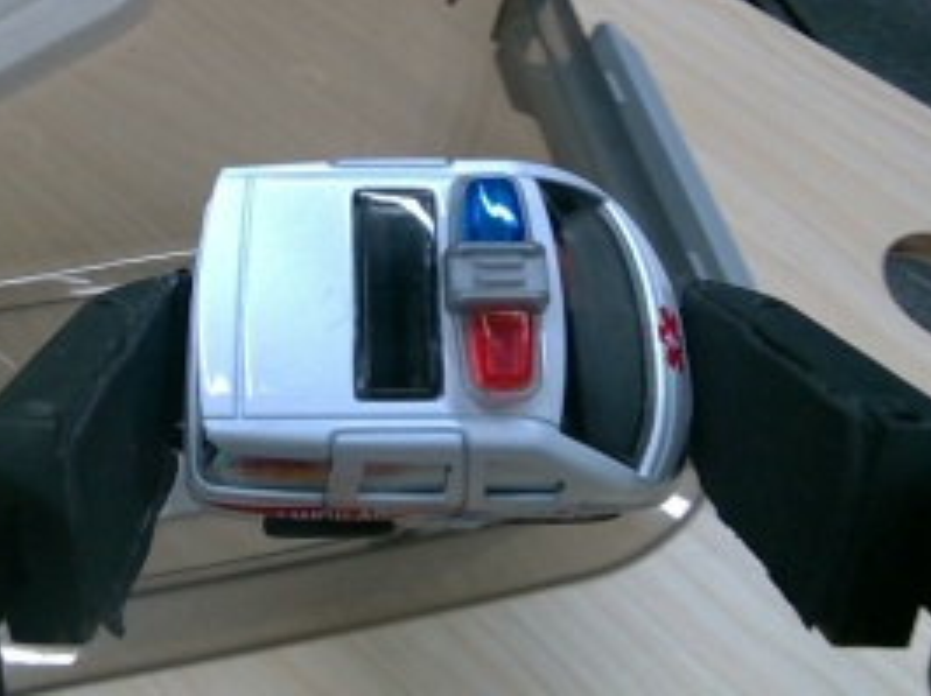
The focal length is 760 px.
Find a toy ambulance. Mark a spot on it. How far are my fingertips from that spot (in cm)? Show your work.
Where the fingertips would meet: at (422, 320), depth ≈ 11.2 cm
Toy ambulance: at (435, 334), depth ≈ 8.3 cm
Ahead = object depth - fingertip depth = 8.3 - 11.2 = -2.9 cm
Right of the fingertips ≈ -0.1 cm
Down from the fingertips ≈ 0.0 cm
Distance = √(ahead² + right² + down²) = √((-2.9)² + (-0.1)² + 0.0²) = 2.9 cm
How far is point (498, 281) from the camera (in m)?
0.080
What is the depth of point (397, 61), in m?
0.227
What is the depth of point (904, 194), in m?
0.310
